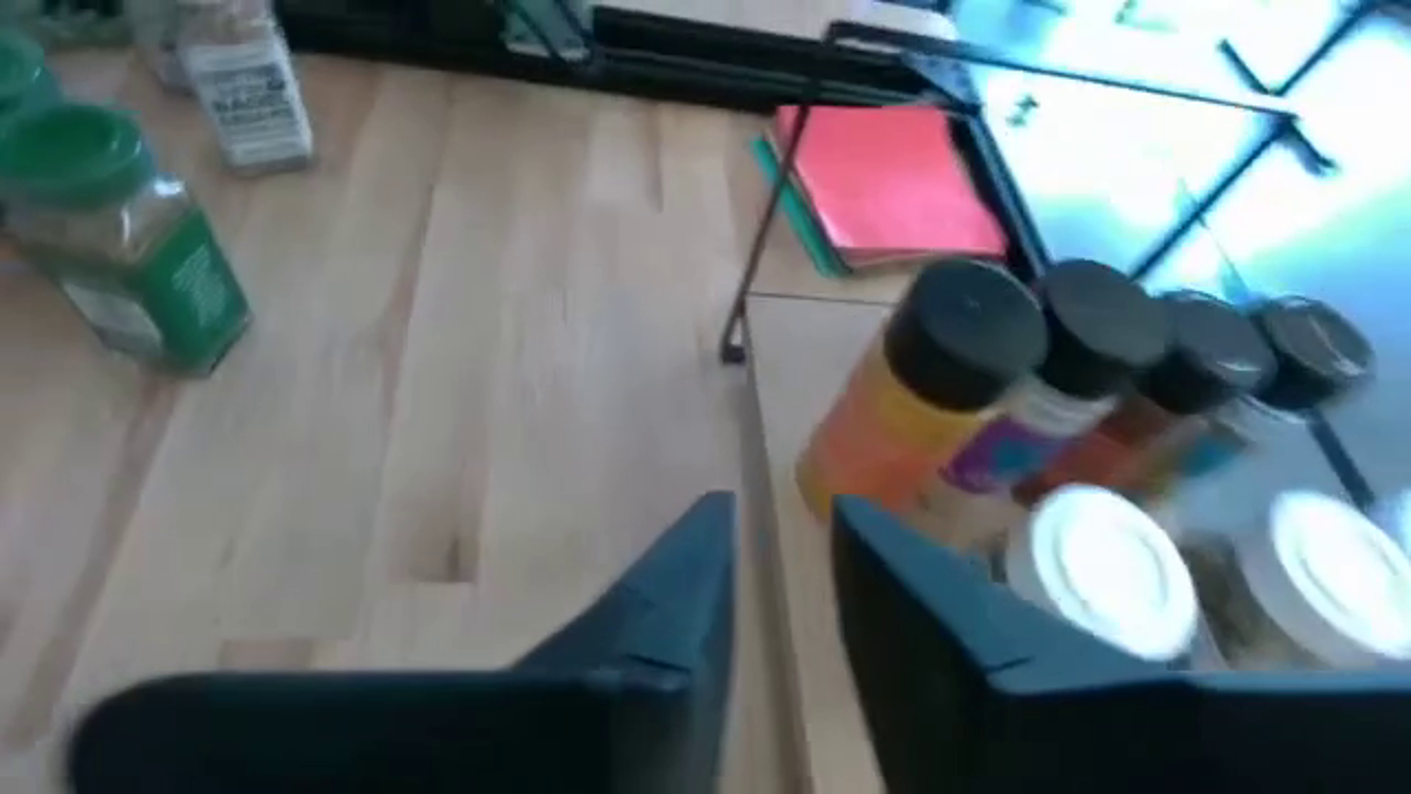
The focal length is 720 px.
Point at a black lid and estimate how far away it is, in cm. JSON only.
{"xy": [966, 340], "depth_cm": 20.5}
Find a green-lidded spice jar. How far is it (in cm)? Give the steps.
Location: (111, 228)
Edges: (60, 285), (183, 188)
Size in the image = sqrt((183 - 60)**2 + (285 - 188)**2) = 157 px
Real size ~ 5.8 cm
Distance from the camera = focal length * real size / size in the image = 720 * 5.8 / 157 = 26.6 cm
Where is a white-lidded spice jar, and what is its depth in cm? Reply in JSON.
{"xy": [1301, 583], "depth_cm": 18.7}
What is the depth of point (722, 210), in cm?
44.4
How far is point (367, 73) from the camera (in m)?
0.442
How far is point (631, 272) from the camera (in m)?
0.400
